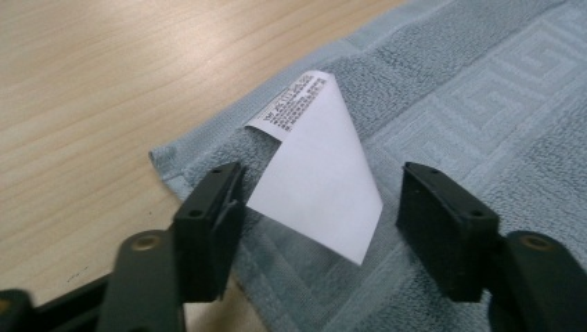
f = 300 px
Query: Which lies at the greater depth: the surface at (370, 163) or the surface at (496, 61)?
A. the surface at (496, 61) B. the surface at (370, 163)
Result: A
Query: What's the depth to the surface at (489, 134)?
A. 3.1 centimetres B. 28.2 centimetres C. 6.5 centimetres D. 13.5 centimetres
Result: D
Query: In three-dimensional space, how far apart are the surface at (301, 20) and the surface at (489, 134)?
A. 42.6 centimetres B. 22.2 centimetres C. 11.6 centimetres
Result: C
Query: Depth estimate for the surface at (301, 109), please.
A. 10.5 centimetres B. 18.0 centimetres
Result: A
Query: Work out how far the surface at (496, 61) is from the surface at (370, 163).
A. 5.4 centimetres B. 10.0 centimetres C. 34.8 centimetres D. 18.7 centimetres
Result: B
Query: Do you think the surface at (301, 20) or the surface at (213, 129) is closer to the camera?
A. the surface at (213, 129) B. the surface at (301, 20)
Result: A
